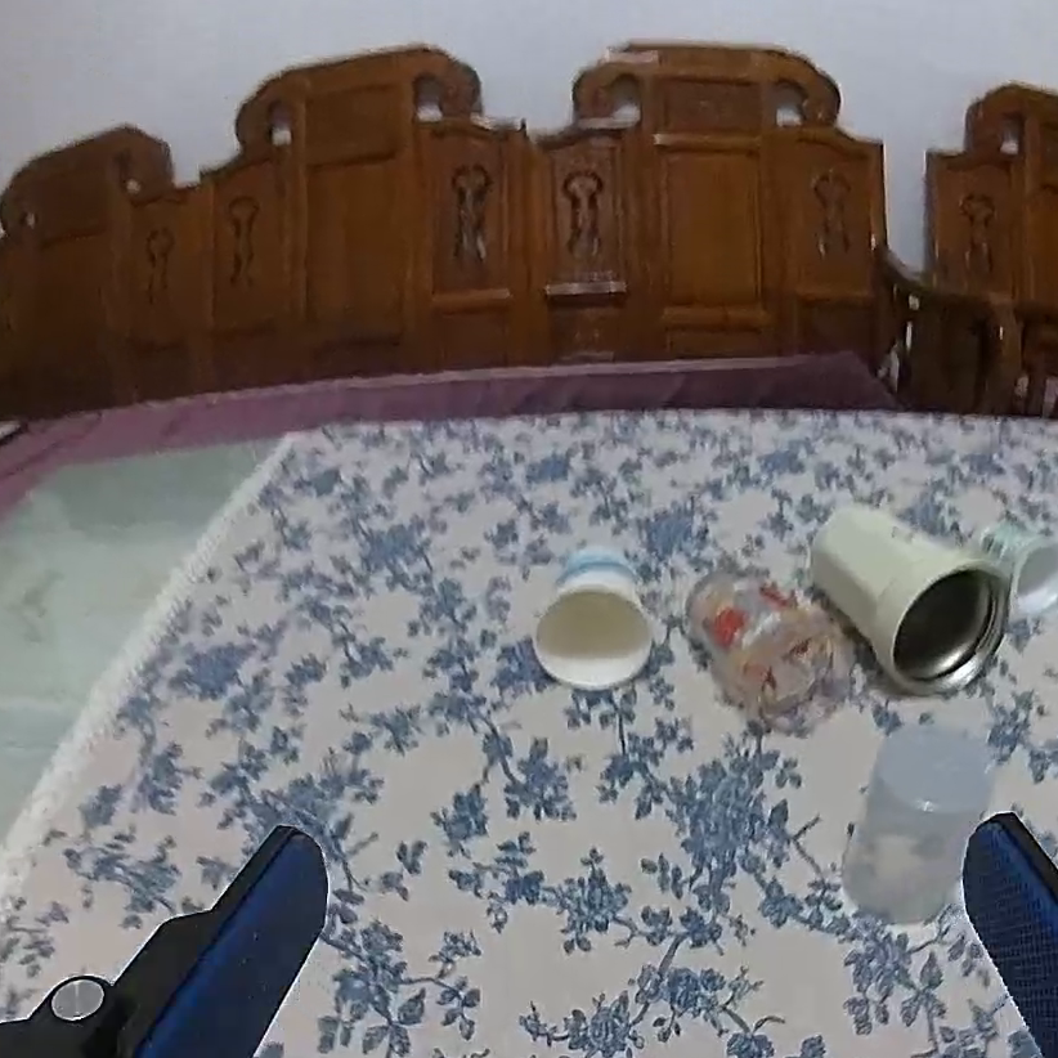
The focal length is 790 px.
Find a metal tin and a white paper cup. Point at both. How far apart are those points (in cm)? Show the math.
Metal tin: at (946, 639), depth ≈ 50.4 cm
White paper cup: at (596, 627), depth ≈ 47.9 cm
Difference across the image ≈ 23.2 cm
Depth difference = 50.4 - 47.9 = 2.5 cm
Distance = sqrt(difference across the image^2 + depth difference^2) = sqrt(23.2^2 + 2.5^2) = 23.3 cm
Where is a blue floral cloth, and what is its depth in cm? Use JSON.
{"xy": [596, 1022], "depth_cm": 30.2}
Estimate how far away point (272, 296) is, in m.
1.410
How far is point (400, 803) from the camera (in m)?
0.406
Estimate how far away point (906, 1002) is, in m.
0.305
